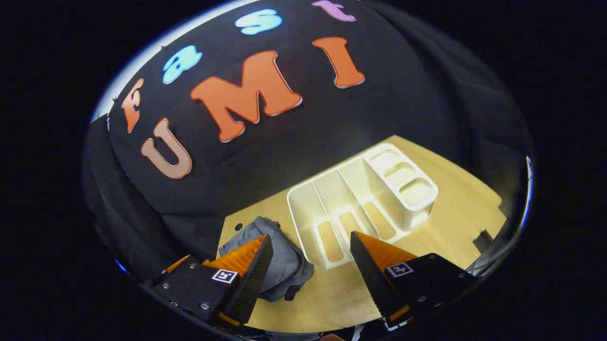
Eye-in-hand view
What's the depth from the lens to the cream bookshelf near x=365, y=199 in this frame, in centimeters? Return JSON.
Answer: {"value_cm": 48.5}
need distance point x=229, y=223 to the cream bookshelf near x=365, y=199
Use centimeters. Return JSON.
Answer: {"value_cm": 72.2}
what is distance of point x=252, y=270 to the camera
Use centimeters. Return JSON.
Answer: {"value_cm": 8.0}
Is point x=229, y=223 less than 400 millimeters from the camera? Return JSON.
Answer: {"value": false}
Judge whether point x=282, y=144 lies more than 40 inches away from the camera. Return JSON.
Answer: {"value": false}
